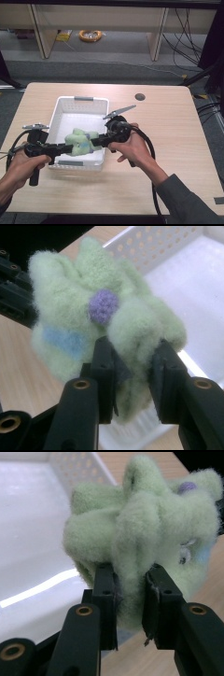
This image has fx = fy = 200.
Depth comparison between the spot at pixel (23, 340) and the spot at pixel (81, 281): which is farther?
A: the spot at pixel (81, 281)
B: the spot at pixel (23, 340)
B
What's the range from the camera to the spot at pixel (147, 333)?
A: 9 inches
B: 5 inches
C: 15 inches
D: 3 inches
D
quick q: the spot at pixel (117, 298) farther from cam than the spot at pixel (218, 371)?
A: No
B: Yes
A
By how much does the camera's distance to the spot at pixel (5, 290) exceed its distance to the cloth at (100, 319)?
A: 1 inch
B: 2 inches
B
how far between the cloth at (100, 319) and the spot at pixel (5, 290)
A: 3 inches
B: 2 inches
A
